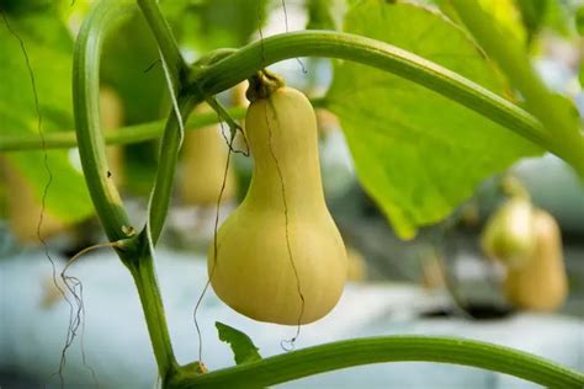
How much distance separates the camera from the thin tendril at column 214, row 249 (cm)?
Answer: 128.9 centimetres
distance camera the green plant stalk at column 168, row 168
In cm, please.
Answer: 123.3 centimetres
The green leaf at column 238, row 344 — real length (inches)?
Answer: 1.9 inches
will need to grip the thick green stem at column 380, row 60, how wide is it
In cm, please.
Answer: 1.7 centimetres
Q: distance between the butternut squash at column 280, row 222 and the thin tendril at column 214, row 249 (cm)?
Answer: 5.8 centimetres
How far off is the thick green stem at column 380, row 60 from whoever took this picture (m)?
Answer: 1.205 metres
